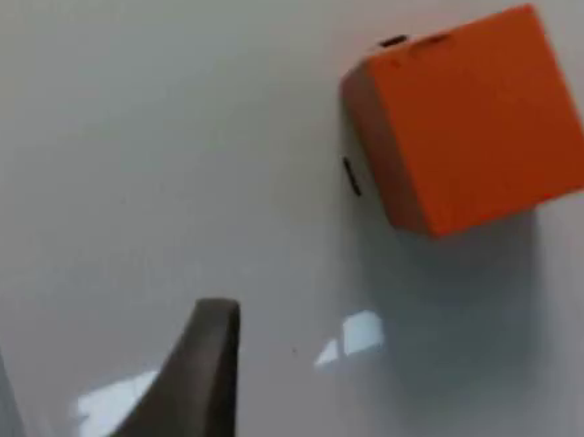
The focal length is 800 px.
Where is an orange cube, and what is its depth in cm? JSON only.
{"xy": [464, 113], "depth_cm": 21.9}
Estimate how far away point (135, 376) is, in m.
0.26
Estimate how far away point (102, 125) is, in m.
0.27
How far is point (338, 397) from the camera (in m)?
0.26
